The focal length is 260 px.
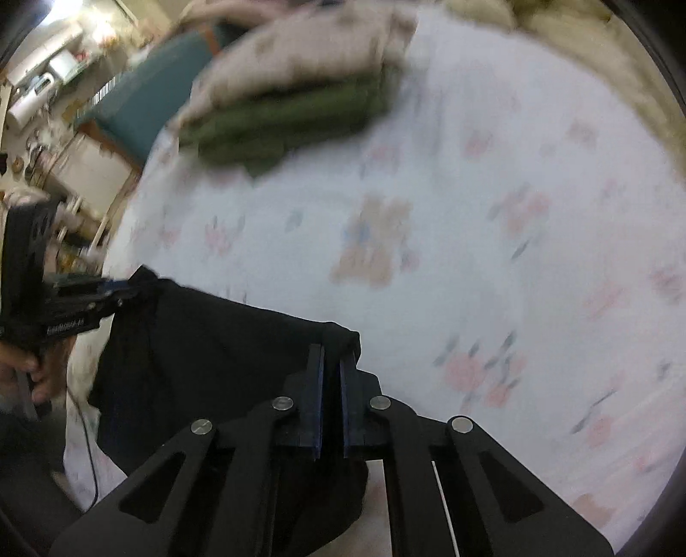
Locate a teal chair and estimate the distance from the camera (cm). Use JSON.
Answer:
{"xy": [142, 107], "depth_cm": 33.0}

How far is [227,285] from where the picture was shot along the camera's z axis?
207 mm

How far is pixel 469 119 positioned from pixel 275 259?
224 mm

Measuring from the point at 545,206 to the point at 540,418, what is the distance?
0.461 ft

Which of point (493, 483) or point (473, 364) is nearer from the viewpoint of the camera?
point (493, 483)

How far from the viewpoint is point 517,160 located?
0.158 m

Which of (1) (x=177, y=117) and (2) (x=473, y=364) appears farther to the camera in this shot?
(1) (x=177, y=117)

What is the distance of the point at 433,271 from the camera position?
0.522 ft

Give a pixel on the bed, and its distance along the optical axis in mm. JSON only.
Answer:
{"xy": [493, 214], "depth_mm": 154}

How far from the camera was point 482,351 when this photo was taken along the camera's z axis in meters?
0.130

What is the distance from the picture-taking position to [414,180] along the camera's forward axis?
7.52 inches

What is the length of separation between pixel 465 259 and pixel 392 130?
153mm

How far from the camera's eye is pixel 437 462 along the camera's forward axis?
0.213 ft

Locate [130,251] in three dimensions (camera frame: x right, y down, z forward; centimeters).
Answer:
(-28.7, -4.8, 29.0)

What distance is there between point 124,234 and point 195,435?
0.410m

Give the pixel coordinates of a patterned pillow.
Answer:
(309, 56)

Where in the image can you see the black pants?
[206,343]

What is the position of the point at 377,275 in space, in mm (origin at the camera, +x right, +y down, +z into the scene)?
(28, -6, 172)

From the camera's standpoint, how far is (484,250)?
150 mm

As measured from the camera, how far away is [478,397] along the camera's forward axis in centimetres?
12.1

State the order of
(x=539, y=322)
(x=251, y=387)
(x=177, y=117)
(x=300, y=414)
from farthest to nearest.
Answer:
(x=177, y=117) > (x=251, y=387) > (x=539, y=322) > (x=300, y=414)
